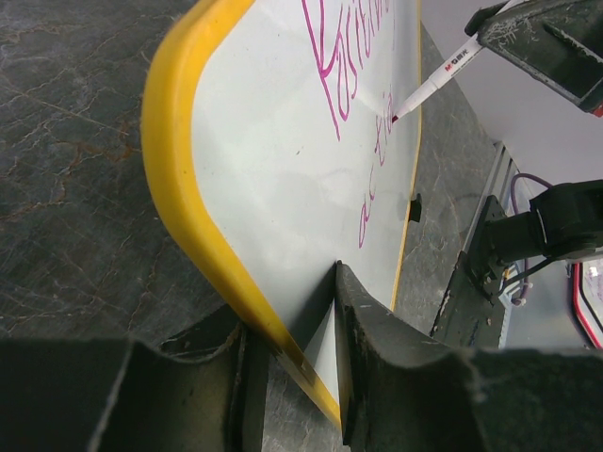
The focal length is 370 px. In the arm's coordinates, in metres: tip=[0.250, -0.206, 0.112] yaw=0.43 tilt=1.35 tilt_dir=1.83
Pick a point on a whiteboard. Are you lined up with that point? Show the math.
Whiteboard: pixel (304, 165)
Where the gripper would land if lowered straight down: (301, 275)
Gap right in the picture ~ -0.031 m
Gap up in the picture ~ 0.018 m
Picture right, in the arm's axes = (cos(yaw), sin(yaw)) = (cos(0.43), sin(0.43)) = (0.909, 0.417)
Picture up, in the arm's axes = (-sin(yaw), cos(yaw)) = (-0.417, 0.909)
Move = gap right * picture right + gap up * picture up = -0.031 * (0.909, 0.417) + 0.018 * (-0.417, 0.909) = (-0.036, 0.003) m
Target = tip + move = (0.250, -0.206) + (-0.036, 0.003) = (0.214, -0.203) m
Length of the move = sqrt((-0.036)**2 + 0.003**2) = 0.036 m
Lined up (within 0.02 m)? 0.036 >= 0.02, so no
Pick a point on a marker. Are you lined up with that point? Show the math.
Marker: pixel (467, 52)
Where the gripper would land if lowered straight down: (301, 275)
Gap right in the picture ~ 0.083 m
Gap up in the picture ~ 0.139 m
Picture right, in the arm's axes = (cos(yaw), sin(yaw)) = (cos(0.43), sin(0.43)) = (0.909, 0.417)
Picture up, in the arm's axes = (-sin(yaw), cos(yaw)) = (-0.417, 0.909)
Move = gap right * picture right + gap up * picture up = 0.083 * (0.909, 0.417) + 0.139 * (-0.417, 0.909) = (0.017, 0.161) m
Target = tip + move = (0.250, -0.206) + (0.017, 0.161) = (0.267, -0.045) m
Length of the move = sqrt(0.017**2 + 0.161**2) = 0.162 m
Lined up (within 0.02 m)? 0.162 >= 0.02, so no
